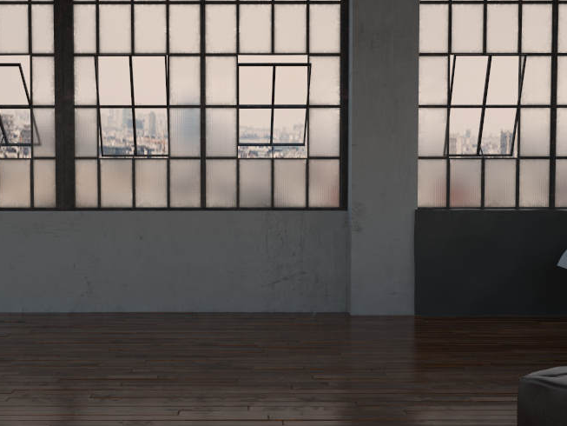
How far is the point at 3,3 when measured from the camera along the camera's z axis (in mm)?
6601

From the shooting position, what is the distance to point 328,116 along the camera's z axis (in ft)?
22.3

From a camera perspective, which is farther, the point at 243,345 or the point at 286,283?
the point at 286,283

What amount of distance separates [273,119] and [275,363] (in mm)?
2741

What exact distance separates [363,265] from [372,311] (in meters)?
0.40

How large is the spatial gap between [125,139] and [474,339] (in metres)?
3.41

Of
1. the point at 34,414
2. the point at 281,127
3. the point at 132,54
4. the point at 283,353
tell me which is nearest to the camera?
the point at 34,414

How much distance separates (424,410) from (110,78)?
13.5 feet

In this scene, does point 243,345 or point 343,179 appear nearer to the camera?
point 243,345

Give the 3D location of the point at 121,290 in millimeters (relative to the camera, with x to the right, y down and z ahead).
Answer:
(-1416, 682, 6677)

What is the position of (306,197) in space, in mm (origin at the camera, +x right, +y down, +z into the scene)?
(197, -134, 6816)

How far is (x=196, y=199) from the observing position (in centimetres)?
676

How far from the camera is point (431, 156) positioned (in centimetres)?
687

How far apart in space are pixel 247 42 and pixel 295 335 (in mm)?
2638

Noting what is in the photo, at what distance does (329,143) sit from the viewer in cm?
681

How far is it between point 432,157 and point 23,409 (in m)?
4.30

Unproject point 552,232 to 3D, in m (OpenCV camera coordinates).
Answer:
(2.28, 0.17, 6.68)

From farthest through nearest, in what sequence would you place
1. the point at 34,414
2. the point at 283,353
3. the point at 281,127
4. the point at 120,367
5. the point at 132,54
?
the point at 281,127, the point at 132,54, the point at 283,353, the point at 120,367, the point at 34,414

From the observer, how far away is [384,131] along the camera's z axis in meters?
6.58

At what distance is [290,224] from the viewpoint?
6.74 metres

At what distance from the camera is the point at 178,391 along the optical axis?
4117 mm

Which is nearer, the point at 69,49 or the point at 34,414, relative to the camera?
the point at 34,414

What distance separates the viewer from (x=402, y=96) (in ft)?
21.6
